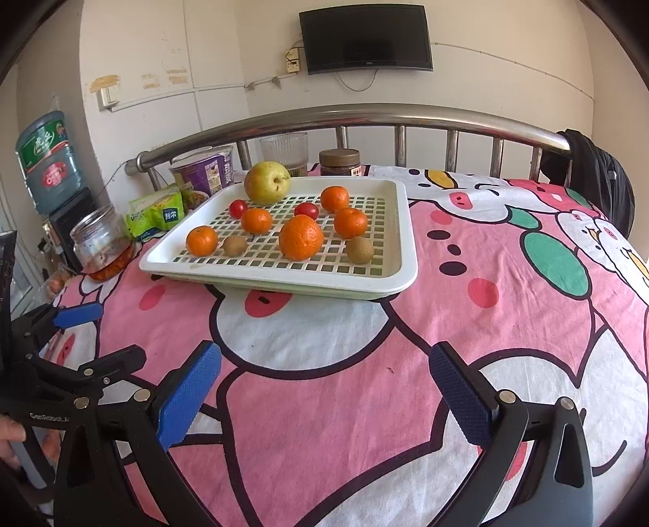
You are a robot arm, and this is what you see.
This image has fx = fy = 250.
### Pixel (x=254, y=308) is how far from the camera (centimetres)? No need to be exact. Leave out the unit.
23

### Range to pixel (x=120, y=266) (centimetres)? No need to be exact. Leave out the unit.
30

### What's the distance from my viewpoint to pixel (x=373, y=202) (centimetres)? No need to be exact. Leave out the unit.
35

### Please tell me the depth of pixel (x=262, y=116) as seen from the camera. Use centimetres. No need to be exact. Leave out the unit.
55

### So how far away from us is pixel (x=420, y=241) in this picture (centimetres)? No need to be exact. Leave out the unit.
28

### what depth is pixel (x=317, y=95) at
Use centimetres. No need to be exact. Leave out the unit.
131

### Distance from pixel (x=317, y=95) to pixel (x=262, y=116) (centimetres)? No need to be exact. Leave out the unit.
105

